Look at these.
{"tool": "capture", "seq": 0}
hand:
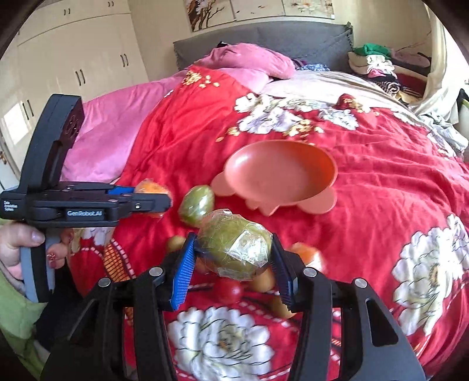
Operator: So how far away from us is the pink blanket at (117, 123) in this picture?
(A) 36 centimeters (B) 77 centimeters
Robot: A
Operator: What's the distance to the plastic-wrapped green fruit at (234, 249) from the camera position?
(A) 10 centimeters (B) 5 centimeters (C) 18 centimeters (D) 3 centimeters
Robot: A
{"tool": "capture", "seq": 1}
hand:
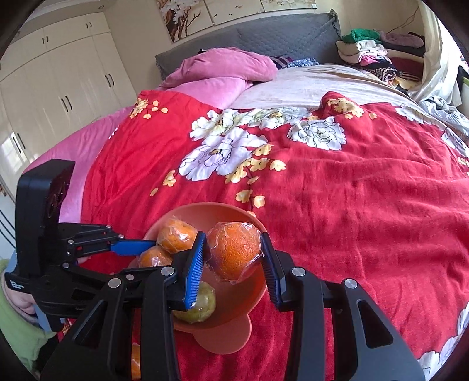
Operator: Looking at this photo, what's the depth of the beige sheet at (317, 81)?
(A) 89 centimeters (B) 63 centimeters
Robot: B
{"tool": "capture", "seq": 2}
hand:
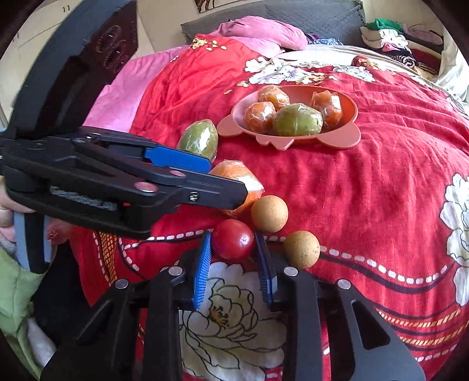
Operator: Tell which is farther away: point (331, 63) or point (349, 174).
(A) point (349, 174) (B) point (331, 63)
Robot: B
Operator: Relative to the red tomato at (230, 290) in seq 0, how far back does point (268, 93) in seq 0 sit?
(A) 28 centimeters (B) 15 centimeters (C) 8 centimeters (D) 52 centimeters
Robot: D
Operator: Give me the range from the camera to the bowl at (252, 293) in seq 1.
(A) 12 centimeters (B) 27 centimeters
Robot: A
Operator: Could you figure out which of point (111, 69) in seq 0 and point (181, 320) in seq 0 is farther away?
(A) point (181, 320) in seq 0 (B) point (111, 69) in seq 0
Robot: B
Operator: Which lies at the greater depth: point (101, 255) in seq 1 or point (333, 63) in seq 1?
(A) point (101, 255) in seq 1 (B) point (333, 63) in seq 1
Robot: B
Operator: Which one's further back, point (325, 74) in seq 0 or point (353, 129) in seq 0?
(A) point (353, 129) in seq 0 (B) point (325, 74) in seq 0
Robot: B
